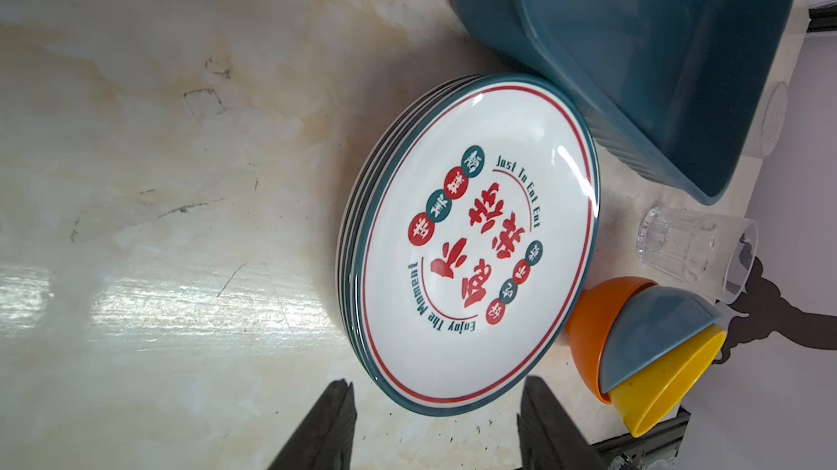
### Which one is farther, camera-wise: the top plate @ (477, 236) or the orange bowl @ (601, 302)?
The orange bowl

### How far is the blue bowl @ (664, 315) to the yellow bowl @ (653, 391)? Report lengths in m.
0.054 metres

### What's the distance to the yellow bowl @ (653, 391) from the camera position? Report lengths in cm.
27.6 centimetres

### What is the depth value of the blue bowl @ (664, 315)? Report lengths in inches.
11.5 inches

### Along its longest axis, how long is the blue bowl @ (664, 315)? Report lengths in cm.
9.1 centimetres

